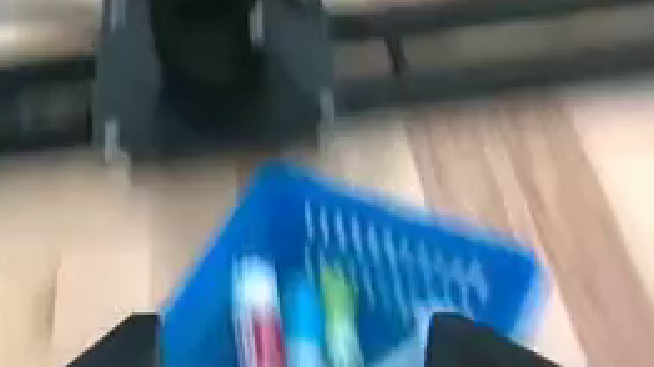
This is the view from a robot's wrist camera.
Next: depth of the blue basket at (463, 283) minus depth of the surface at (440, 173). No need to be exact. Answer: -88 mm
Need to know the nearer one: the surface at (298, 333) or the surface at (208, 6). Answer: The surface at (298, 333)
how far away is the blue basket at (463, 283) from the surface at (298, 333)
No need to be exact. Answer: 64 mm
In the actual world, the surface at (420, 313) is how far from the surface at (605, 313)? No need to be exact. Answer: 78 mm
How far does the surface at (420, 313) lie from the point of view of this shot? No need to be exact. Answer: 321 mm
